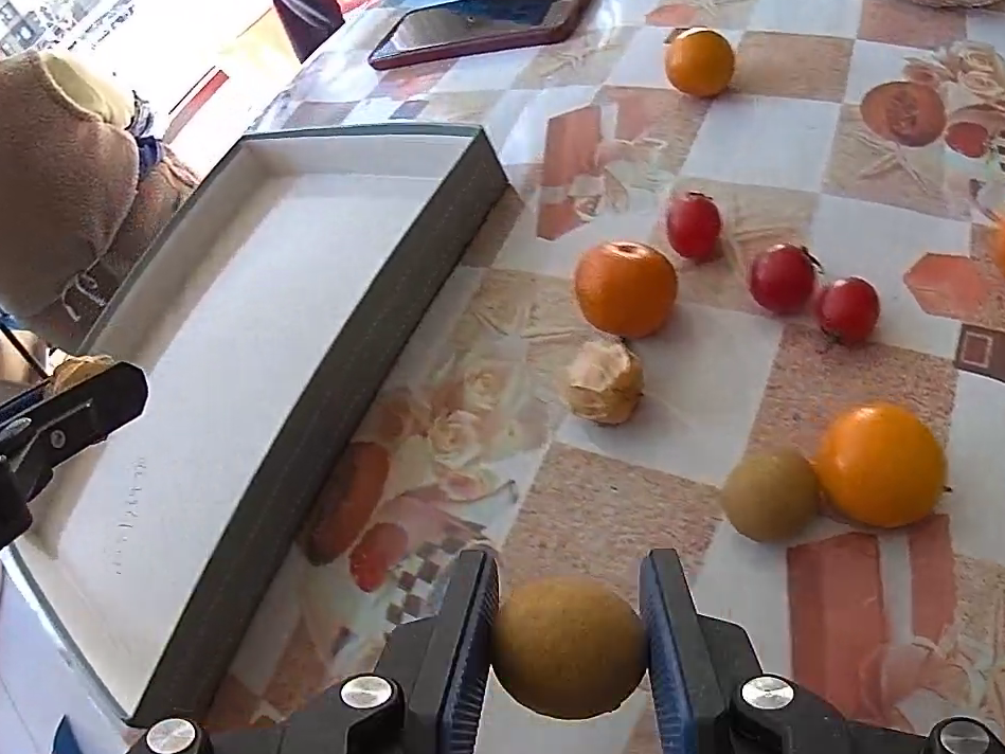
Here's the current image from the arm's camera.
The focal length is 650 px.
[request] If pixels are streamed from the bottom row upward, does the small yellow-brown round fruit seen at (570, 654) arrive after the large orange seen at (623, 282)?
[reply] no
[request] Suppose a depth sensor's output is colored so far things are bright and near things are dark. Which of the small brown fruit seen at (605, 377) or the small yellow-brown round fruit seen at (570, 654) shows up darker?
[reply] the small yellow-brown round fruit
[request] In a depth map from this camera where larger values mean farther, would the small yellow-brown round fruit seen at (570, 654) have a larger value than the small brown fruit seen at (605, 377)?
[reply] no
